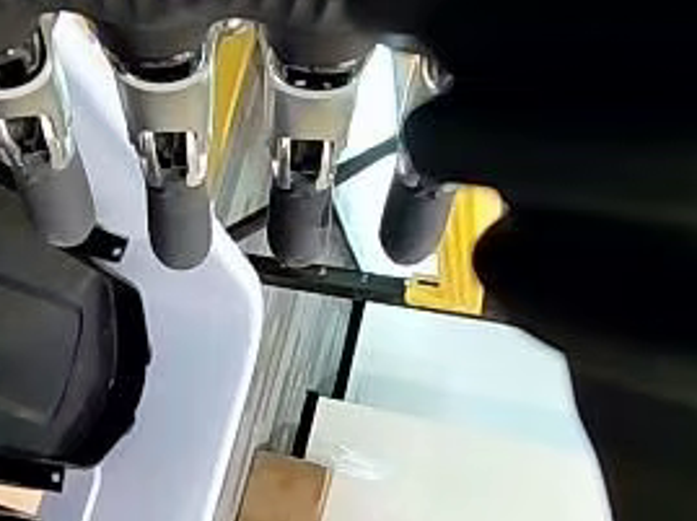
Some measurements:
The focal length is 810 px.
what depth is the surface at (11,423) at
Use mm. 384
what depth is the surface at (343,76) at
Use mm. 143
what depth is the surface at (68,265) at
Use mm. 418
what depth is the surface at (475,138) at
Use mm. 66
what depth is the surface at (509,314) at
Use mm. 72
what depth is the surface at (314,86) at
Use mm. 144
